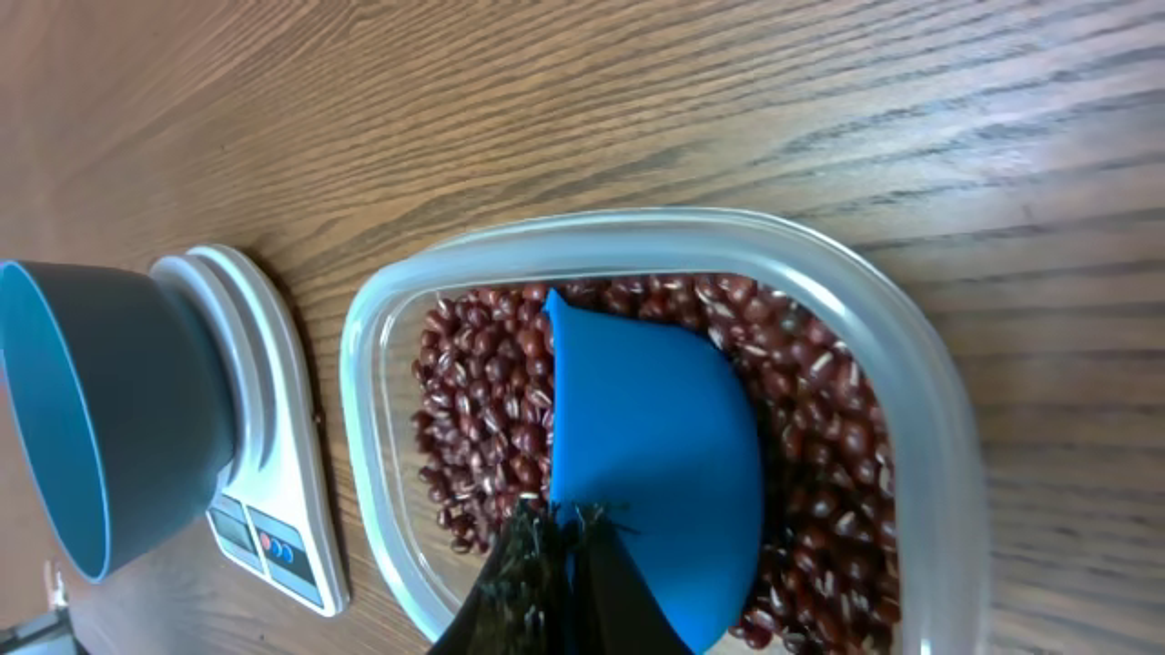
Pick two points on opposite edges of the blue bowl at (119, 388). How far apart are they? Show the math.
True span ≈ 13.9 cm
Opposite edges: (85, 265), (160, 541)
Span in pixels = √((160 − 85)² + (541 − 265)²) = 286 px
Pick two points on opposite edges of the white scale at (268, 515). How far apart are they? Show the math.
True span ≈ 21.9 cm
Opposite edges: (211, 247), (293, 598)
Span in pixels = √((293 − 211)² + (598 − 247)²) = 360 px
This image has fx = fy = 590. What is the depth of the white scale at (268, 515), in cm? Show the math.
Distance from the camera = focal length × true span / span in pixels = 590 × 21.9 / 360 = 35.9 cm
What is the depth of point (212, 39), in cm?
33.9
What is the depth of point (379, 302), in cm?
16.2
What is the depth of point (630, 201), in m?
0.192
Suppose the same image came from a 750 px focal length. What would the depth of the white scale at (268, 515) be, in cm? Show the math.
Distance from the camera = focal length × true span / span in pixels = 750 × 21.9 / 360 = 45.6 cm
